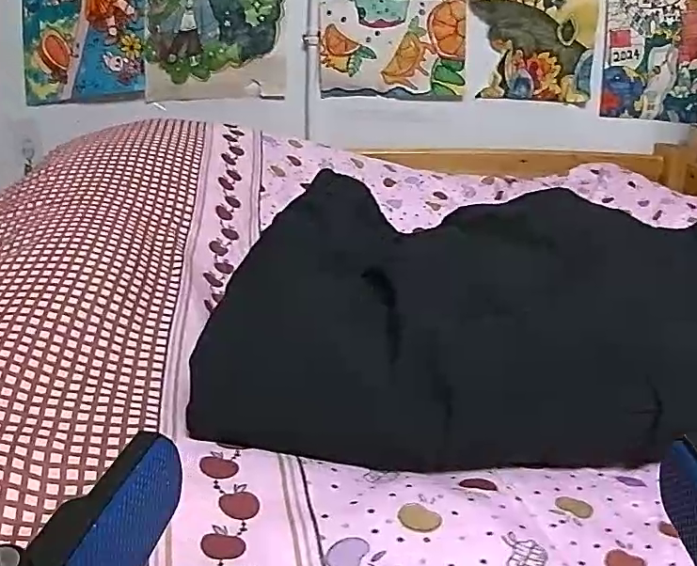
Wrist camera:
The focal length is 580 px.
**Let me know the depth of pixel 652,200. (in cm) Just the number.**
75.0

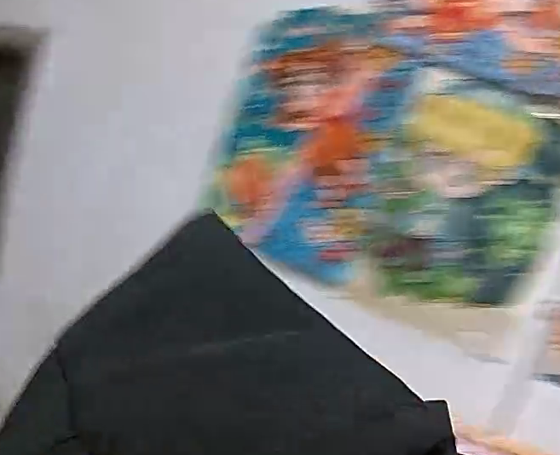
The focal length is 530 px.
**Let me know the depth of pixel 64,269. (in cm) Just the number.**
93.4

